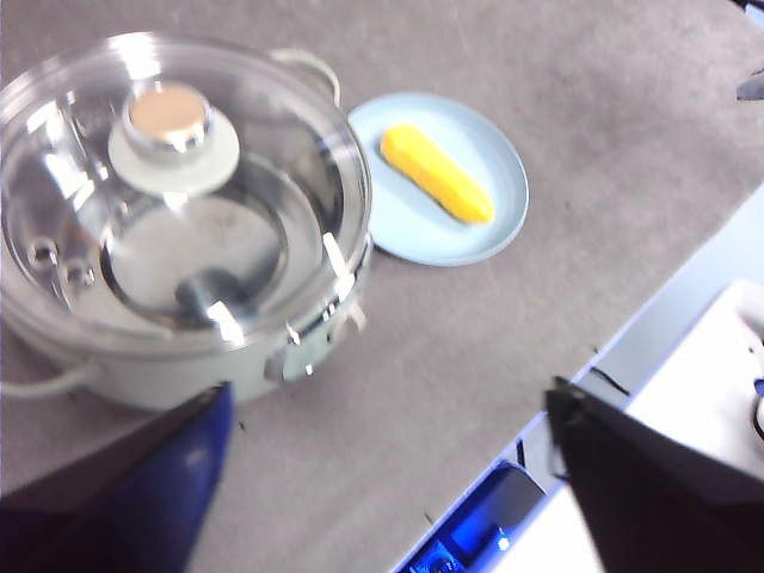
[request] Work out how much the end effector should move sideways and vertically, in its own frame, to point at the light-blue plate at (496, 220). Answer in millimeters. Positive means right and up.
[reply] (+104, -54)
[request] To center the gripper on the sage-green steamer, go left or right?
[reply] left
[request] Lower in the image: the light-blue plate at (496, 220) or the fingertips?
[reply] The fingertips
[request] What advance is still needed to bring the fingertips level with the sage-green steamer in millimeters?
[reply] 158
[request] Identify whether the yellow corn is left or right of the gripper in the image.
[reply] right
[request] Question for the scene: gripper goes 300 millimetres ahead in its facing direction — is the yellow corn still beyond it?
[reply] Yes
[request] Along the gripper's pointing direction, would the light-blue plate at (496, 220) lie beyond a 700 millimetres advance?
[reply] No
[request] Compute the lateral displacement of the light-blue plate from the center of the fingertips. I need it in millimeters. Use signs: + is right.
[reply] +104
